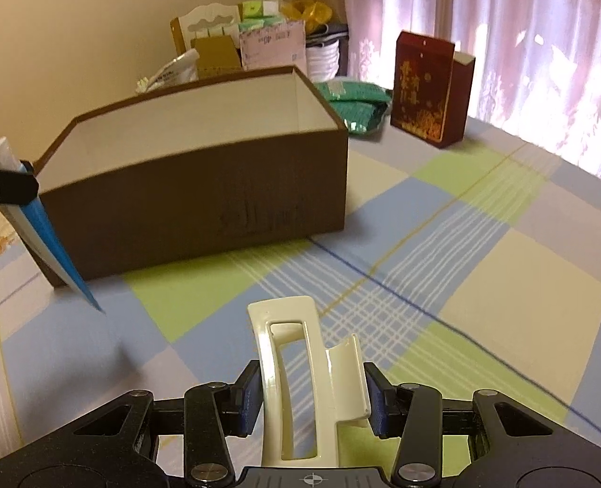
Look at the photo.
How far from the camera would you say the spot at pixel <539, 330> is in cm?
25.9 cm
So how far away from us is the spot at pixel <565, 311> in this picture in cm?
26.9 cm
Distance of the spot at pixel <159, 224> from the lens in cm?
31.6 cm
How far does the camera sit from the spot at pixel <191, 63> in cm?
112.1 cm
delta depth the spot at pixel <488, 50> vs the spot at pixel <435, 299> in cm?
85.0 cm
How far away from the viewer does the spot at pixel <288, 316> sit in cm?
13.8 cm
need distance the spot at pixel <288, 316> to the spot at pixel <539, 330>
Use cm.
25.4 cm
